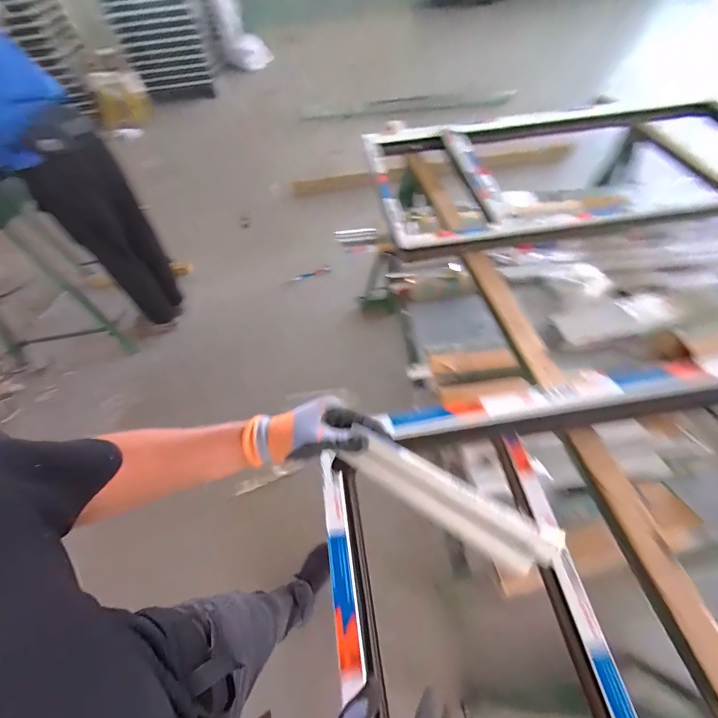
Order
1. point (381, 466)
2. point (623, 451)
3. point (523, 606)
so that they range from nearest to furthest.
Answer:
point (381, 466) → point (623, 451) → point (523, 606)

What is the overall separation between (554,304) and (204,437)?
45.27 inches

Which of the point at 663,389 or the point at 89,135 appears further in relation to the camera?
the point at 89,135

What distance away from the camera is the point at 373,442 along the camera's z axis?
0.435 meters

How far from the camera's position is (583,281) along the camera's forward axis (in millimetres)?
1135

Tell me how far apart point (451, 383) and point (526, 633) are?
2.186 feet

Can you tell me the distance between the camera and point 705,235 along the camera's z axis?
129.9 centimetres

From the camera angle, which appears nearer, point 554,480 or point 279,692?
point 554,480

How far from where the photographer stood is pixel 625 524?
62.8 centimetres

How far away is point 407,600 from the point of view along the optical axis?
107.8 cm

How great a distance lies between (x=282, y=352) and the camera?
241.9 centimetres

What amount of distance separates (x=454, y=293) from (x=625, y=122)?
1159mm

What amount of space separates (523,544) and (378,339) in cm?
198.4

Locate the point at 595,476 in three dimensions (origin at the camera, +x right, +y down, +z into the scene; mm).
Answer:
(439, 219, 680)

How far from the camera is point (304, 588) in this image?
115.1 cm

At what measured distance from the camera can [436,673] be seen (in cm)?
96.5

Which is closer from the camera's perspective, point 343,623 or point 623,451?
point 343,623

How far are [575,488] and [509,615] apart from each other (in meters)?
0.438

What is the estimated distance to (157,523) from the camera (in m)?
1.086

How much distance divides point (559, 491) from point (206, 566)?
3.295ft

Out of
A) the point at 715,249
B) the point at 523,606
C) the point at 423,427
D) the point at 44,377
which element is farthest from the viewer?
the point at 44,377

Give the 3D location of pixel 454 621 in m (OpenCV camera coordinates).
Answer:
(0.266, 0.731, 1.019)

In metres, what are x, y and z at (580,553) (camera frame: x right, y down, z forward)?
(0.443, 0.390, 0.733)
